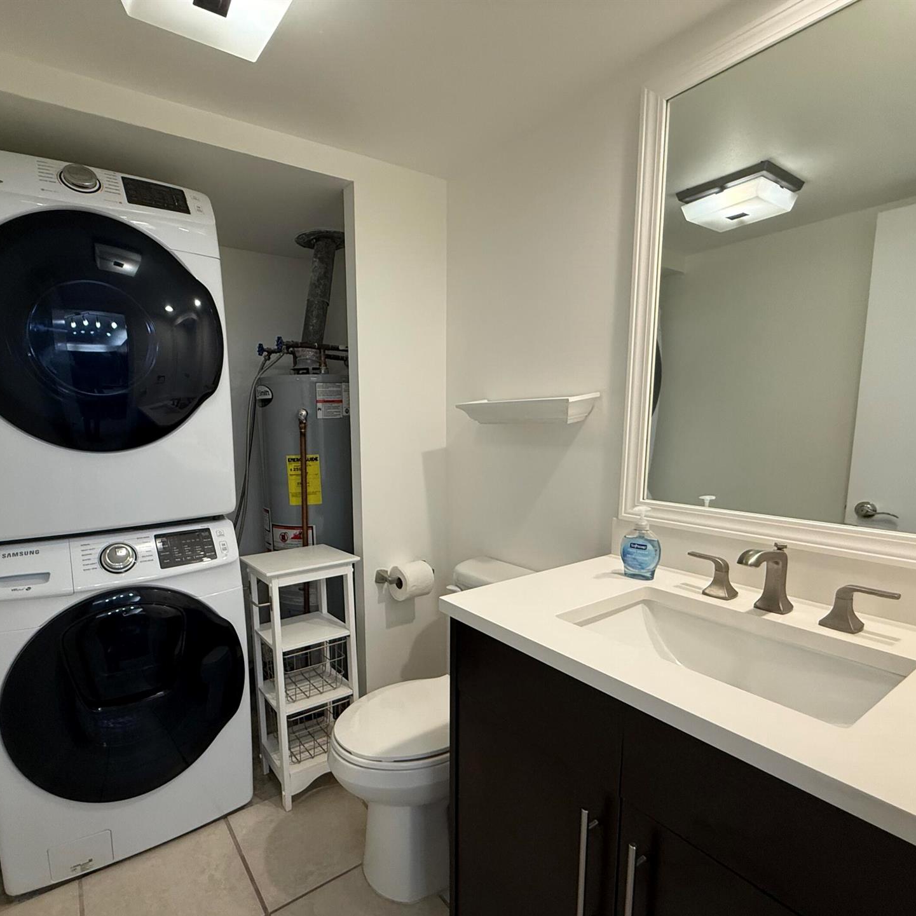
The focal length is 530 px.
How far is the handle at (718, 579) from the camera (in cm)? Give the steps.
Endpoints: (688, 553), (737, 597)
Actual span ≈ 14.0 cm
Span in the image = sqrt((737 - 688)^2 + (597 - 553)^2) = 66 px
Depth = focal length * actual span / span in the image = 530 * 14.0 / 66 = 112.4 cm
